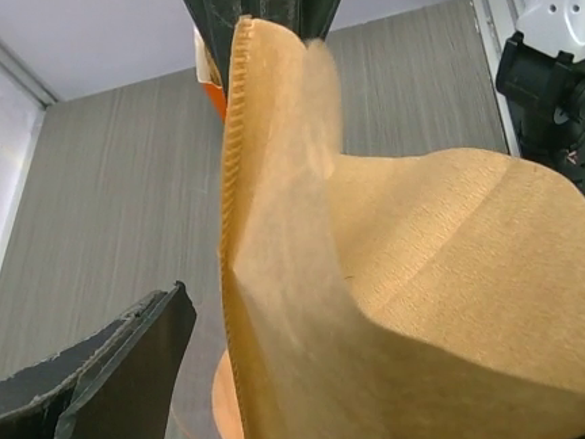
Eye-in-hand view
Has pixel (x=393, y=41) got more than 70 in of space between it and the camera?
no
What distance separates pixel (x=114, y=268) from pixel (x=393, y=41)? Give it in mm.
roughly 484 mm
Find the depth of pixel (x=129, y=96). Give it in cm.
roughly 86.7 cm
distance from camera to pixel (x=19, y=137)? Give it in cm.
roughly 89.3 cm
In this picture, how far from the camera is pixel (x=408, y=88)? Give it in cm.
roughly 68.5 cm
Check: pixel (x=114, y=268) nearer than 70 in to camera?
yes
